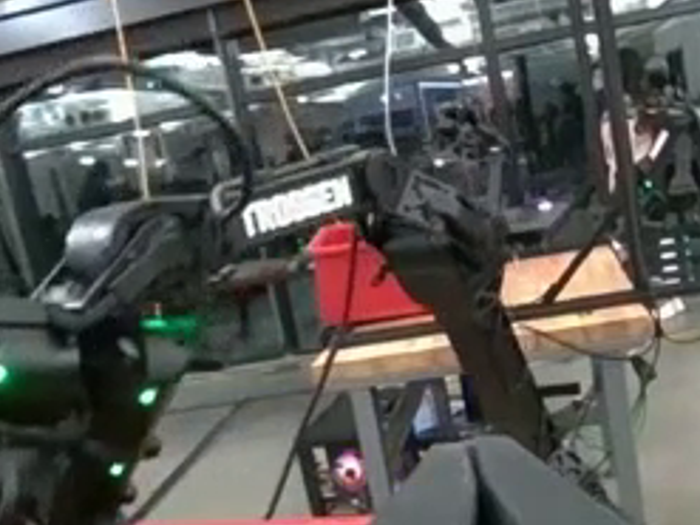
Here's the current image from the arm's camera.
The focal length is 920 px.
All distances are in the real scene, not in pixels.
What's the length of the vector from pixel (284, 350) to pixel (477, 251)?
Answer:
Roughly 4.15 m.
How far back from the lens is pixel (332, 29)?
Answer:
Roughly 4.50 m.
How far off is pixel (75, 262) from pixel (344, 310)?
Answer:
Roughly 1.77 m.
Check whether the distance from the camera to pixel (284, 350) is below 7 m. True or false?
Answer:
True.
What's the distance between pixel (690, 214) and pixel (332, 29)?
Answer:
Roughly 1.99 m.
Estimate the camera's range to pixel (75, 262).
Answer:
Roughly 0.51 m.
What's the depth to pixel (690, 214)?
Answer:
Roughly 3.36 m.
